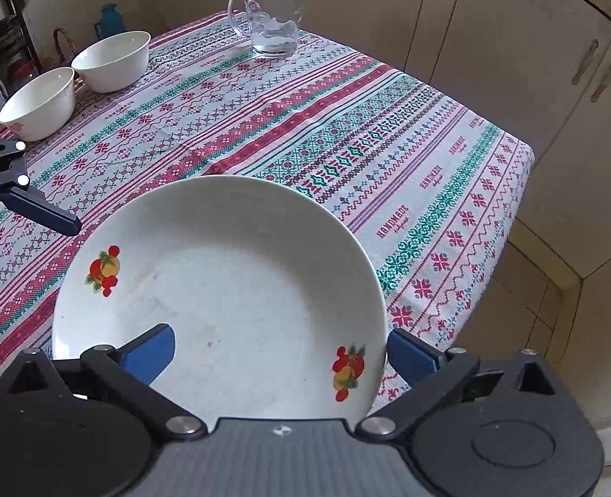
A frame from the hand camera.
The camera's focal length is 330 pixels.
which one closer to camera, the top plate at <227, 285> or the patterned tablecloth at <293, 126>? The top plate.
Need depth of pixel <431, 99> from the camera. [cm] 35.8 centimetres.
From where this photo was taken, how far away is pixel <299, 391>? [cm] 15.1 centimetres.
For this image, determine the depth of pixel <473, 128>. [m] 0.338 metres.
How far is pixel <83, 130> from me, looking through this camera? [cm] 29.9 centimetres.
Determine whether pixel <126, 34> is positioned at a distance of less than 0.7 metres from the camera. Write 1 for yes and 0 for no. 1
